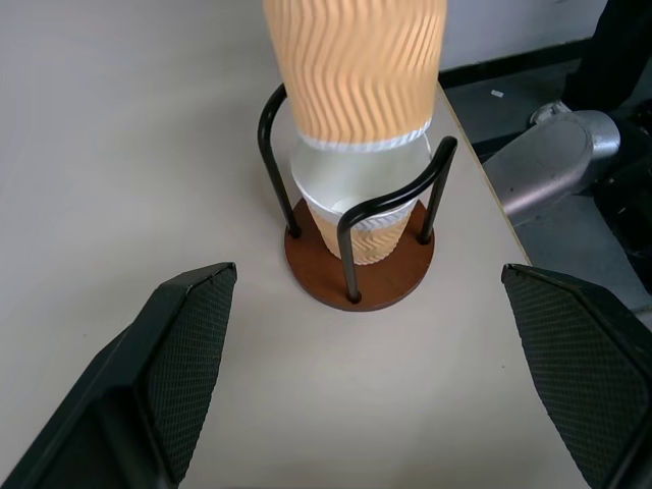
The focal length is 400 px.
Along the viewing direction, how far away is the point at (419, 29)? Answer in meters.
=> ~0.122 m
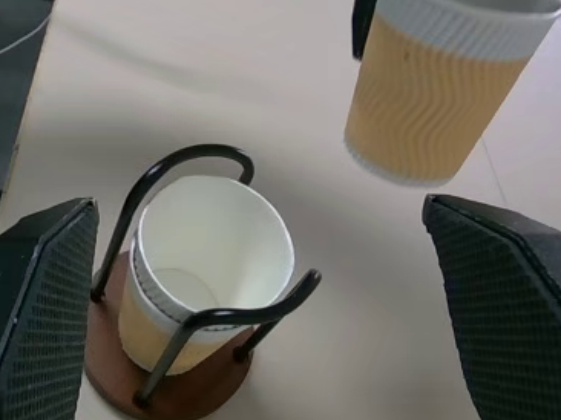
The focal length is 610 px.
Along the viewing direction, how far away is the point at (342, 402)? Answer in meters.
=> ~0.375 m
